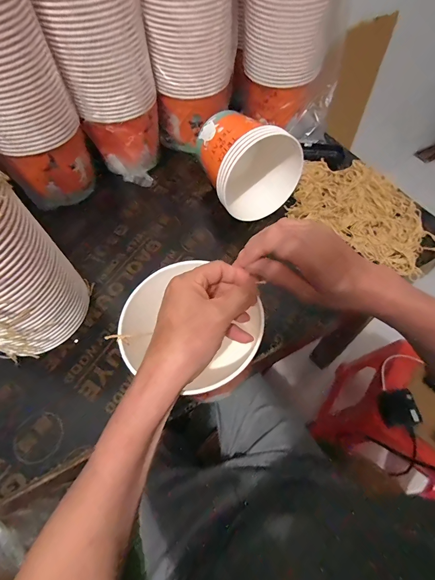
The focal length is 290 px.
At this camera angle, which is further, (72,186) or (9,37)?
(72,186)

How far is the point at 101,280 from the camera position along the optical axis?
0.533 meters

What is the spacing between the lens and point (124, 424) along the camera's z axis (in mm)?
237

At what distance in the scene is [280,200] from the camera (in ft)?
1.861

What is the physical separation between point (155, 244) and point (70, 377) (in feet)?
0.902

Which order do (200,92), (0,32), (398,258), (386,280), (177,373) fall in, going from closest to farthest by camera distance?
(177,373)
(386,280)
(0,32)
(398,258)
(200,92)

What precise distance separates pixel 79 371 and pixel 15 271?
181mm

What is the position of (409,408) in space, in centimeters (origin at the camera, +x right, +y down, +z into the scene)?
(45.9, 28.3, 70.3)

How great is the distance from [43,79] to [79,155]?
5.72 inches

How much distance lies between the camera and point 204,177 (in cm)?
66.2

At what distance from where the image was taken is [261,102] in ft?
2.158

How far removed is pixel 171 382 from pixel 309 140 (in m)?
0.672

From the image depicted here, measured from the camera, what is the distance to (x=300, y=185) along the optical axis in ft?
2.040

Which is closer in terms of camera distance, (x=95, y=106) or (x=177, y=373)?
(x=177, y=373)

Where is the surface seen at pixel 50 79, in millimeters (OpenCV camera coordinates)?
(-265, -334, 464)

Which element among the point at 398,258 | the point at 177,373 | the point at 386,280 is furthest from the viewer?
the point at 398,258

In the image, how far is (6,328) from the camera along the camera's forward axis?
378 mm

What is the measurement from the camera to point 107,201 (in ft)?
2.116

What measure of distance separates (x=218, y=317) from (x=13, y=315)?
28.0cm

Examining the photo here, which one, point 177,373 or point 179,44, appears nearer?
point 177,373

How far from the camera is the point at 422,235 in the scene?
55.9 cm

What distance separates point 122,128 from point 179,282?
44.7 centimetres

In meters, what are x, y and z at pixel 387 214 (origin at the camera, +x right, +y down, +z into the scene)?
(0.332, -0.147, 0.572)
